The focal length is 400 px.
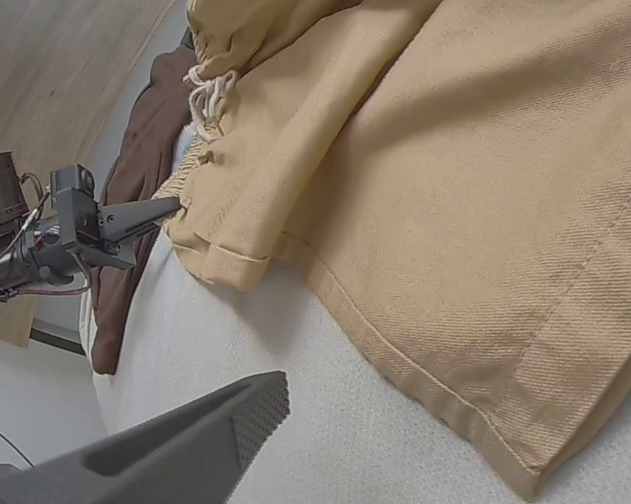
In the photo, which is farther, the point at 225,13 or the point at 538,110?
the point at 225,13

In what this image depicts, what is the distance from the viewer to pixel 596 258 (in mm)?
77

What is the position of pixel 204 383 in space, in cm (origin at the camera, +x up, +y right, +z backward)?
(-7.4, -6.6, -24.2)

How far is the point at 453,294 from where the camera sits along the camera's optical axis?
0.112 m

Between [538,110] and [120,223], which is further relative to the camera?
[120,223]

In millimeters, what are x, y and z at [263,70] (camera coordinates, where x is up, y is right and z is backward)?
(133, -45, -298)

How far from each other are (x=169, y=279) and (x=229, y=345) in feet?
0.527

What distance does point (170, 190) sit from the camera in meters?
0.396

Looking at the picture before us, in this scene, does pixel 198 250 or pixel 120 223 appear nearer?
pixel 198 250

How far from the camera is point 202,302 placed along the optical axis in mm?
280

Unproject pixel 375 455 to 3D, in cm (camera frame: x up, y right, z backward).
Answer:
(-6.3, 1.5, -12.2)

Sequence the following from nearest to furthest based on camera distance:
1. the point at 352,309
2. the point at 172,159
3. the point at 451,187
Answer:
the point at 451,187
the point at 352,309
the point at 172,159

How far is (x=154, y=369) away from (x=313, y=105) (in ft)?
0.854

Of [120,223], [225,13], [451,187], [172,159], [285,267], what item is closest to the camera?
[451,187]

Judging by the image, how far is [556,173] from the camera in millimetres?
91

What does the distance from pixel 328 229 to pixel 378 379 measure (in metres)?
0.068

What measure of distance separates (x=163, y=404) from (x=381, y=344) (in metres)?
0.223

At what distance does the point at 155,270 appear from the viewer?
42.2 centimetres

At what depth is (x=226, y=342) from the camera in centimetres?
23.3

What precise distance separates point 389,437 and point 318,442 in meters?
0.037

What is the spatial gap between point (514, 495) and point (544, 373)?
1.19 inches

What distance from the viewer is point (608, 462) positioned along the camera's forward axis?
0.213 ft

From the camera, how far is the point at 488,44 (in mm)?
114
